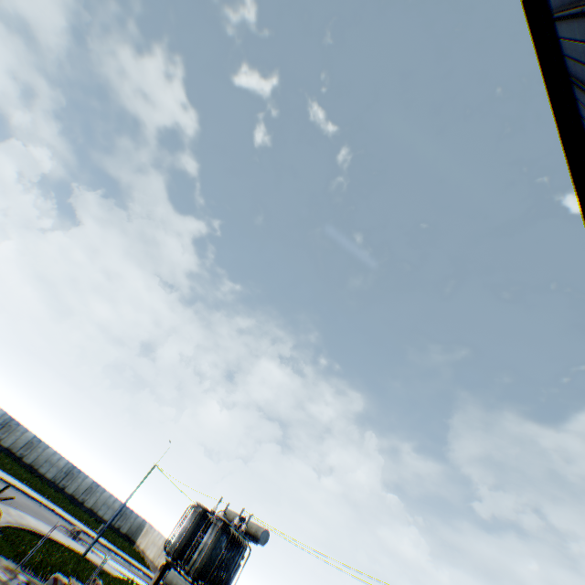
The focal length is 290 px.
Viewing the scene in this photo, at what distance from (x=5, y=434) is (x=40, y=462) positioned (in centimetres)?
601

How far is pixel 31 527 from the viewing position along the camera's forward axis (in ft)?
70.2

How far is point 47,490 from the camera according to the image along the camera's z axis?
117 feet

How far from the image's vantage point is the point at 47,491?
36.6m

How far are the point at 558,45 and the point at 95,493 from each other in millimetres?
63717

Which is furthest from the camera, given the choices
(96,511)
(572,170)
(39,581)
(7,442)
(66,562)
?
(96,511)

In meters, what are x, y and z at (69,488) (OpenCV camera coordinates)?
(-32.46, 28.59, 42.66)

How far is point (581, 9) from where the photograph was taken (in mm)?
4160

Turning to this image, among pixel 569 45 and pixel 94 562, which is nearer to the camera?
pixel 569 45

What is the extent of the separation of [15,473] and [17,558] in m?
23.6

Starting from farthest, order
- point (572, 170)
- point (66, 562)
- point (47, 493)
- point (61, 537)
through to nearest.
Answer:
1. point (47, 493)
2. point (61, 537)
3. point (66, 562)
4. point (572, 170)

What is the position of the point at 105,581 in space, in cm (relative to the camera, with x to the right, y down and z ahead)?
(-1330, 2058, 2081)

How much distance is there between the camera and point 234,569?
1620cm

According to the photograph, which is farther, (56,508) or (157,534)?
(157,534)

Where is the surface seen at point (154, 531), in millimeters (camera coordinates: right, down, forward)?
(-21778, 37591, 46000)

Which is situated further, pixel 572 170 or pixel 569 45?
pixel 572 170

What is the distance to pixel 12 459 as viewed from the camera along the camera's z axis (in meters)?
37.4

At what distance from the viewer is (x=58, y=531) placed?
83.2 feet

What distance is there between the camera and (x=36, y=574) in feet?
53.2

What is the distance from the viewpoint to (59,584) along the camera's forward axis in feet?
47.5

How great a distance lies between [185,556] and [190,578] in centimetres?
116

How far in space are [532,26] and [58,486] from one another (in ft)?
206

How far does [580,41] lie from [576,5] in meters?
0.56
